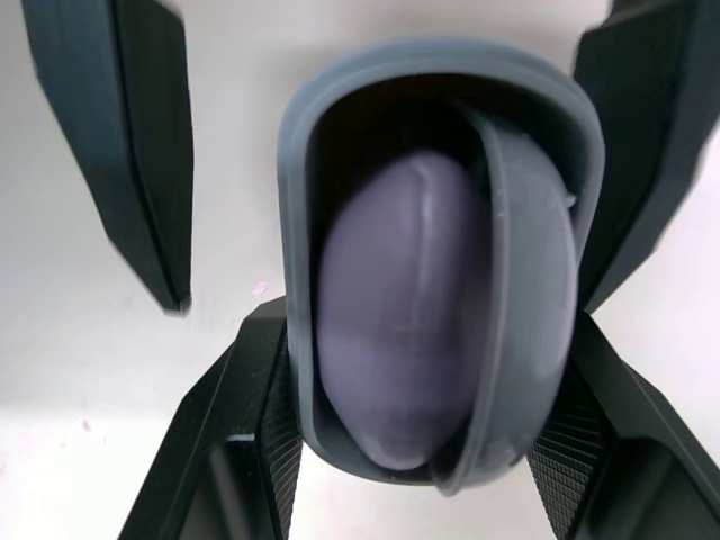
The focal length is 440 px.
Query: How much distance separates the camera from the purple soap bar @ (394, 326)? No need to be exact. Tell me briefly.
Result: Somewhere near 5 centimetres.
Query: please estimate depth for point (402, 466)
No need to be exact. Tell me briefly.
Result: Roughly 6 centimetres from the viewpoint.
Query: How far from point (649, 140) is the purple soap bar @ (394, 326)? No need to be exact. Tell me briefly.
Result: Just about 5 centimetres.
Query: what is distance between point (681, 181) and point (128, 206)
No need to be exact. Tell me briefly.
Result: About 8 centimetres.
